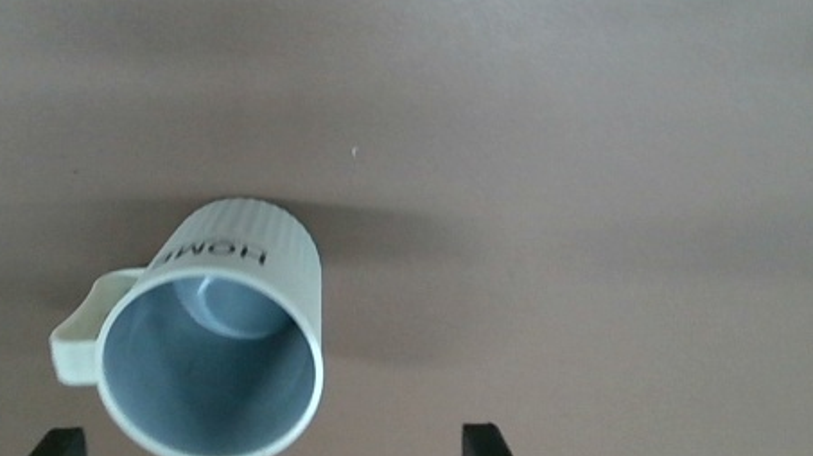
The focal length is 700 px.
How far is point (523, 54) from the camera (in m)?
0.31
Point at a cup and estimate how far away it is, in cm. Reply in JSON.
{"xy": [196, 345], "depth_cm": 32.8}
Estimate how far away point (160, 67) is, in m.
0.32
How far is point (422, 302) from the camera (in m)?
0.34
